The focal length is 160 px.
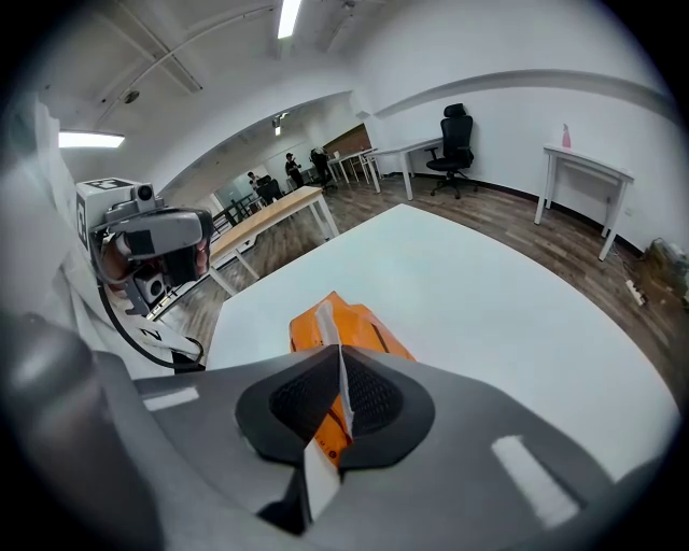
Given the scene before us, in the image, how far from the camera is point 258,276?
2113 mm

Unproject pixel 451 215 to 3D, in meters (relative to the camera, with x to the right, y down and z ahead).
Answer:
(1.082, -0.560, 1.436)

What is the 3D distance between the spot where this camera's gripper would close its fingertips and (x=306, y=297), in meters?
0.21

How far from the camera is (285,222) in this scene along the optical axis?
349.8 centimetres

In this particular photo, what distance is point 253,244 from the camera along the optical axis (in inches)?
128.00

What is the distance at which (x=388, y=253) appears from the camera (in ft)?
0.99

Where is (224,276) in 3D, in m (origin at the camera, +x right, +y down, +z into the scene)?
(-2.378, 0.108, 2.755)

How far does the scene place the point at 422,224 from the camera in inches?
12.72

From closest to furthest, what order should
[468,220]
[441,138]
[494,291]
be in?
1. [494,291]
2. [468,220]
3. [441,138]

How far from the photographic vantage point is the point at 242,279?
7.467ft

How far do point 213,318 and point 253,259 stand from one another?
1202 mm

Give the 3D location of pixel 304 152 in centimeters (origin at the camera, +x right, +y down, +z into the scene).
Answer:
(-148.2, -424.3, 496.2)

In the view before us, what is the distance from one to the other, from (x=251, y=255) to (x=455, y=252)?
10.864 ft

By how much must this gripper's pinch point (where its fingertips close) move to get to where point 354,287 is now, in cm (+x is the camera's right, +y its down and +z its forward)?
(2.3, -2.4, 16.5)

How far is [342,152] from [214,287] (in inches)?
187.54

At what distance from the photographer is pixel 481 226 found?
1170 mm

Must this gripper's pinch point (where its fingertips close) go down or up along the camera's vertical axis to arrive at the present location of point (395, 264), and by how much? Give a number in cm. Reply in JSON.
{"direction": "up", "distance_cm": 6.4}

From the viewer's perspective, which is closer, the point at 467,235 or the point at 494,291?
the point at 494,291

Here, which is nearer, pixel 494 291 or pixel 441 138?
pixel 494 291

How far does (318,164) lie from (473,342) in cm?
434.6

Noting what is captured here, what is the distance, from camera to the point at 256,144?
13.860 ft

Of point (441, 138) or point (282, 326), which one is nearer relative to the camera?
point (282, 326)

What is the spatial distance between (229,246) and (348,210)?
6.254 ft

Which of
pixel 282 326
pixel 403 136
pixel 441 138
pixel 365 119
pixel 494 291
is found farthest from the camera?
pixel 365 119

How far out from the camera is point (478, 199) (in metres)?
1.44

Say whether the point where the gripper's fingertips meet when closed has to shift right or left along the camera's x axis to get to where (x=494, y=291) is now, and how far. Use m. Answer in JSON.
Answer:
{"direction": "right", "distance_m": 0.197}

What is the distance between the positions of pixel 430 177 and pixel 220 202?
21.046 ft
